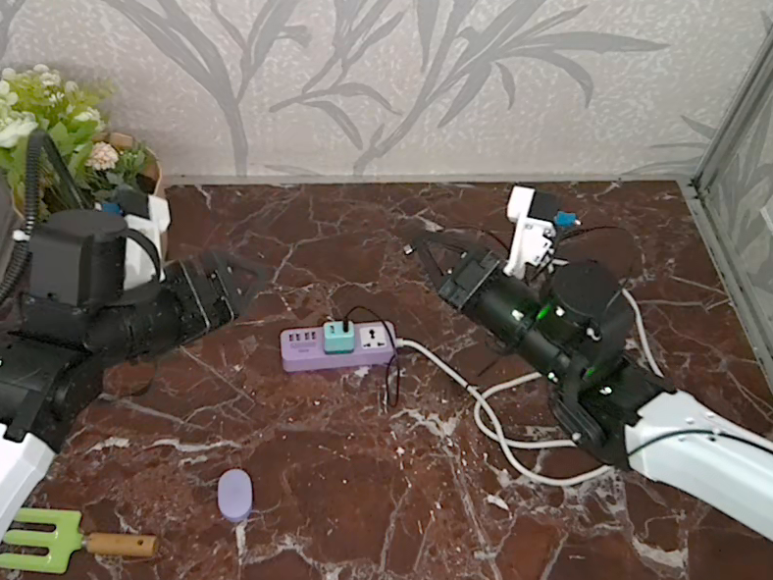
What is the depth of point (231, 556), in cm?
84.6
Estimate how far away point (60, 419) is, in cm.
48.9
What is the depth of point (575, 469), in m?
0.905
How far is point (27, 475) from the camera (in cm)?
46.4
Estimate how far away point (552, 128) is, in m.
1.197
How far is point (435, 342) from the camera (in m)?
1.033
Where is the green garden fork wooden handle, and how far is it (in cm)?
(97, 544), 83.5 cm
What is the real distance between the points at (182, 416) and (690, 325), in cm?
73.8
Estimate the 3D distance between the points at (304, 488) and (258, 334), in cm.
23.3
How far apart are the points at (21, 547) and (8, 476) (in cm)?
48.5
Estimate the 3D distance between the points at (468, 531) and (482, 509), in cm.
3.4
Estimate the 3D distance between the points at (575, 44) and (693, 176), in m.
0.366
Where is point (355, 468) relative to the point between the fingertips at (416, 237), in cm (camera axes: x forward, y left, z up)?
16.0, 5.8, -29.1
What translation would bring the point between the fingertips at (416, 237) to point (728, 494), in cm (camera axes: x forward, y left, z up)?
-23.2, -19.8, -18.9
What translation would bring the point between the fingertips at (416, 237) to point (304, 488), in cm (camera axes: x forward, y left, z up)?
14.6, 12.2, -31.2
